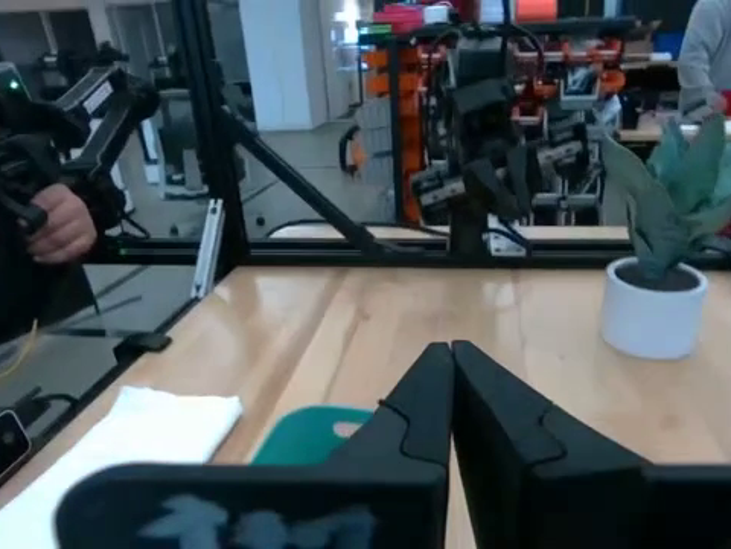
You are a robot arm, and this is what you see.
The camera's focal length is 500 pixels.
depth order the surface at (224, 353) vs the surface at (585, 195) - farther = The surface at (585, 195)
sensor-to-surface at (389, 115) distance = 2.7 meters
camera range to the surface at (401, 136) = 2.6 meters
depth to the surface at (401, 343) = 0.6 meters
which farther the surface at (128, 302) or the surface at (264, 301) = The surface at (128, 302)
